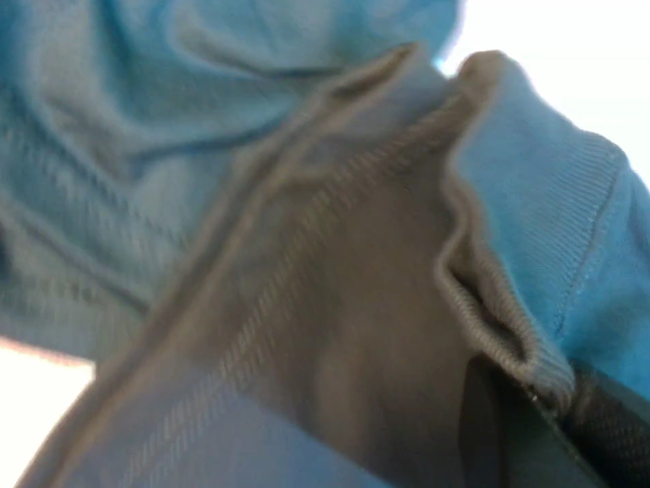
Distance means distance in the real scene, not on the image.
[INFO] the spot at 173,153 ↔ the spot at 334,329 distance: 0.05 m
[INFO] distance from camera to the spot at 281,229: 0.13 m
[INFO] the spot at 173,153 observed depth: 0.12 m
[INFO] distance from camera to the spot at 252,336: 0.13 m
[INFO] lens-to-spot at 334,329 distance: 0.14 m
[INFO] the spot at 140,351 camera range: 0.13 m
